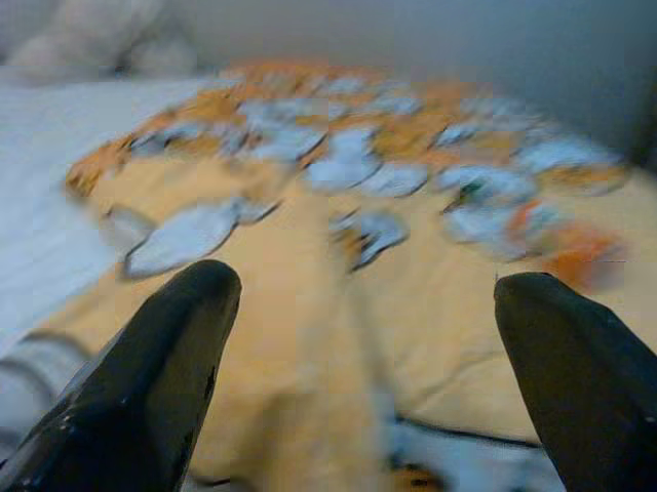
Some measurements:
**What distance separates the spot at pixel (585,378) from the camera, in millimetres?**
~69mm

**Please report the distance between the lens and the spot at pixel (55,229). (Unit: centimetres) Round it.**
~48cm

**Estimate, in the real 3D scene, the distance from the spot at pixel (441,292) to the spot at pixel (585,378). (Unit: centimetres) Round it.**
~33cm

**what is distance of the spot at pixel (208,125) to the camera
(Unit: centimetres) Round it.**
~81cm

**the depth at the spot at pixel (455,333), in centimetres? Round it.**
~35cm

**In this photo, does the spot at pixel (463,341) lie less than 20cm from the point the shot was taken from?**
no

